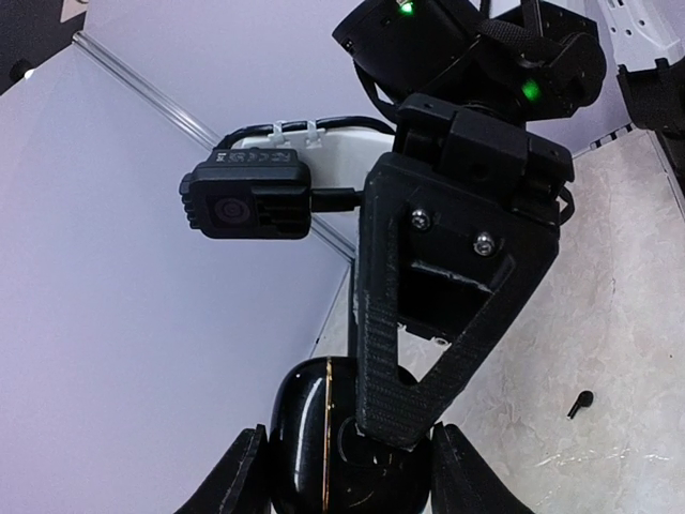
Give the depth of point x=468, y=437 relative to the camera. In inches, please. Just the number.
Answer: 14.3
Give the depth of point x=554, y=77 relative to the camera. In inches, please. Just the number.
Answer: 6.4
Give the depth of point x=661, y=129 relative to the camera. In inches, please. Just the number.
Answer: 10.2
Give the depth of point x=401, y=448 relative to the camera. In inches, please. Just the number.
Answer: 3.4
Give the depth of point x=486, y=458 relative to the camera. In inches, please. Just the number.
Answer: 13.0
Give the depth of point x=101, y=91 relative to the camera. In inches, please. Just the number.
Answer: 27.7
